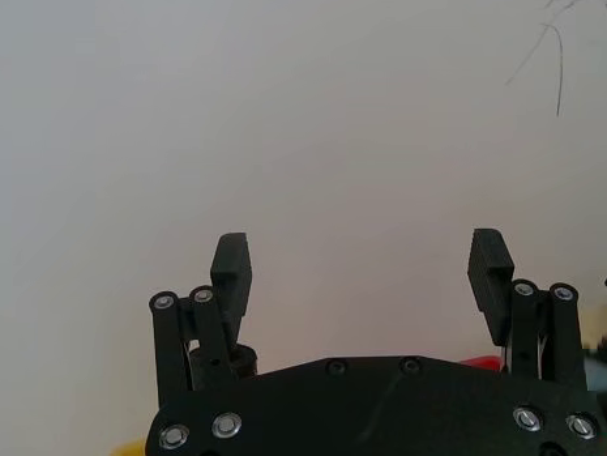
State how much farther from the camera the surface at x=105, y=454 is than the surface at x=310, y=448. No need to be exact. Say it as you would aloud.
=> Fourteen inches.
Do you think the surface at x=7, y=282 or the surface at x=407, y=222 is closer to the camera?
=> The surface at x=7, y=282.
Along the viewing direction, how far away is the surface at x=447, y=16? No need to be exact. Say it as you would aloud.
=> Twenty inches.
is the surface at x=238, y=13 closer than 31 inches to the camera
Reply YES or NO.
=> YES.
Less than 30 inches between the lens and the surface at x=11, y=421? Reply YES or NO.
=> YES.
